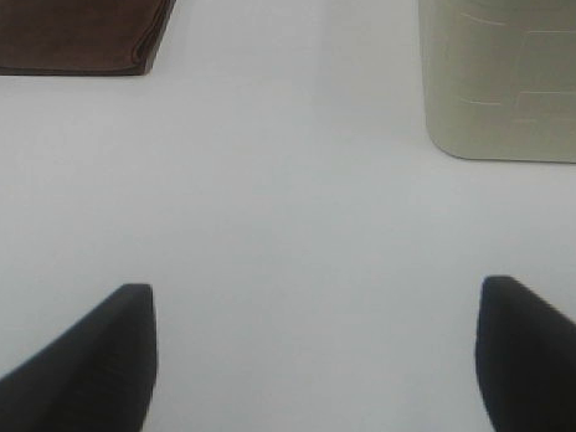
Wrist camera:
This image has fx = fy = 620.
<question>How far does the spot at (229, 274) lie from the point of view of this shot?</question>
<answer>In camera coordinates, the spot at (229, 274) has a depth of 40.4 centimeters.</answer>
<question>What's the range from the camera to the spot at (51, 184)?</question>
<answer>The camera is separated from the spot at (51, 184) by 45.6 centimeters.</answer>
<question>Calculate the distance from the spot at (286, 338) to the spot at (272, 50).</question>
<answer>The real-world distance between the spot at (286, 338) and the spot at (272, 50) is approximately 26.4 centimeters.</answer>
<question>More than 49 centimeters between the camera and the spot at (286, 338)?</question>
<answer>No.</answer>
